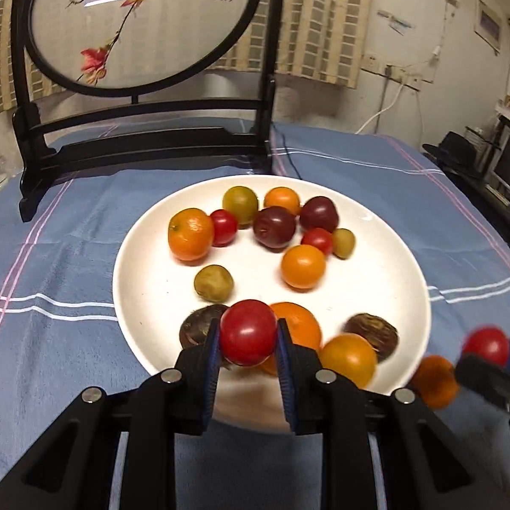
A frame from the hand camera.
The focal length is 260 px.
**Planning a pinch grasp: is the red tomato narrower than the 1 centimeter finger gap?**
Nope

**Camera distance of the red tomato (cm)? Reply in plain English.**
The camera is separated from the red tomato by 10.5 centimeters.

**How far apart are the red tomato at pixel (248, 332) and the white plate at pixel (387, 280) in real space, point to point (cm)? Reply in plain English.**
The distance from the red tomato to the white plate is 17.5 centimeters.

